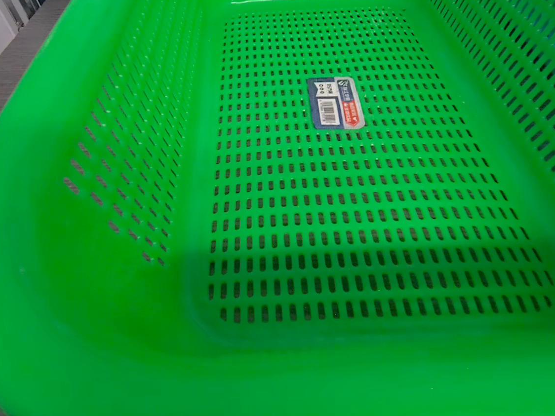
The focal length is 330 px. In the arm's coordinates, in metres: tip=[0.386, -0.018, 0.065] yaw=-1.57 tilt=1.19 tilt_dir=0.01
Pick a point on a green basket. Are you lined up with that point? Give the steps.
Green basket: pixel (241, 293)
Going straight down, the gripper lands at: (253, 410)
Gap right in the picture ~ -0.005 m
Gap up in the picture ~ 0.043 m
Picture right, in the arm's axes = (cos(yaw), sin(yaw)) = (cos(-1.57), sin(-1.57)) = (0.001, -1.000)
Picture up, in the arm's axes = (-sin(yaw), cos(yaw)) = (1.000, 0.001)
Move = gap right * picture right + gap up * picture up = -0.005 * (0.001, -1.000) + 0.043 * (1.000, 0.001) = (0.043, 0.005) m
New position = tip + move = (0.386, -0.018) + (0.043, 0.005) = (0.429, -0.013) m
Length of the move = sqrt(0.043**2 + 0.005**2) = 0.043 m
Lined up (within 0.02 m)? 0.043 >= 0.02, so no
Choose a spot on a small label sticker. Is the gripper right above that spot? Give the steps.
Small label sticker: pixel (336, 112)
Going straight down, the gripper lands at: (253, 410)
Gap right in the picture ~ 0.059 m
Gap up in the picture ~ 0.163 m
Picture right, in the arm's axes = (cos(yaw), sin(yaw)) = (cos(-1.57), sin(-1.57)) = (0.001, -1.000)
Picture up, in the arm's axes = (-sin(yaw), cos(yaw)) = (1.000, 0.001)
Move = gap right * picture right + gap up * picture up = 0.059 * (0.001, -1.000) + 0.163 * (1.000, 0.001) = (0.163, -0.059) m
New position = tip + move = (0.386, -0.018) + (0.163, -0.059) = (0.549, -0.077) m
Length of the move = sqrt(0.163**2 + (-0.059)**2) = 0.173 m
Lined up (within 0.02 m)? 0.173 >= 0.02, so no
